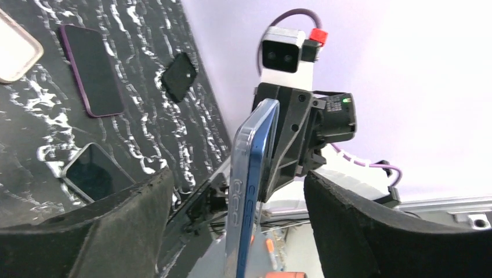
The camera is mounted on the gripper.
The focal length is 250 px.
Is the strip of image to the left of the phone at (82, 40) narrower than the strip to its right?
Yes
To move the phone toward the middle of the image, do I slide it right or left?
Right
